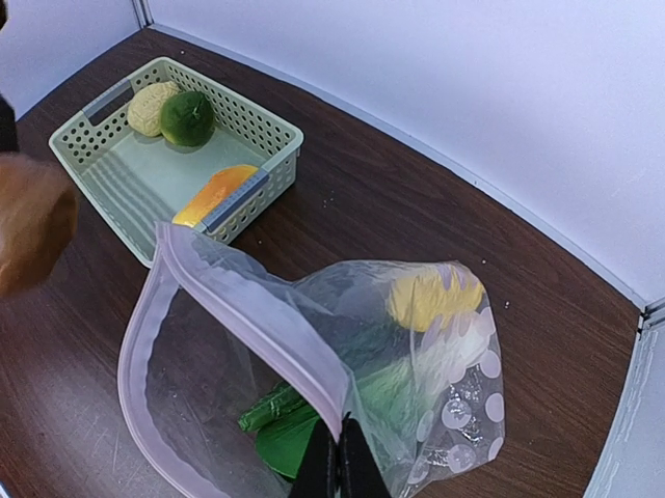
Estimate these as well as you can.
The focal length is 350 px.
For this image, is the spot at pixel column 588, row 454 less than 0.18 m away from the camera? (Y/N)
N
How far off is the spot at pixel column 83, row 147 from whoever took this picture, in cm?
39.7 cm.
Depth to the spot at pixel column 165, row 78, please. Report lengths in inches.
Approximately 17.7 in.
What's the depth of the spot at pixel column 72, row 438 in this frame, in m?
0.265 m, roughly.
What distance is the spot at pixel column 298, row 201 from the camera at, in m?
Its depth is about 0.419 m.
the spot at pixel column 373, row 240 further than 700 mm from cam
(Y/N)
N
